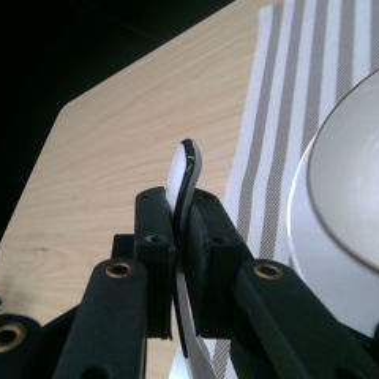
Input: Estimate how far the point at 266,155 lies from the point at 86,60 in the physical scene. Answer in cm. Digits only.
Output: 135
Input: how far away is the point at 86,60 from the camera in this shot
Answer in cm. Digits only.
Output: 143
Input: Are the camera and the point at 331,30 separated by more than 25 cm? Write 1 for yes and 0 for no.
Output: 1
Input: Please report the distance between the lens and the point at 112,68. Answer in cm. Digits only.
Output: 152
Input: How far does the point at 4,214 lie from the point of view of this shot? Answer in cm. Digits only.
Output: 114
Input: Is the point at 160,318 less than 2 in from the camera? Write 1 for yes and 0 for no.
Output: 0
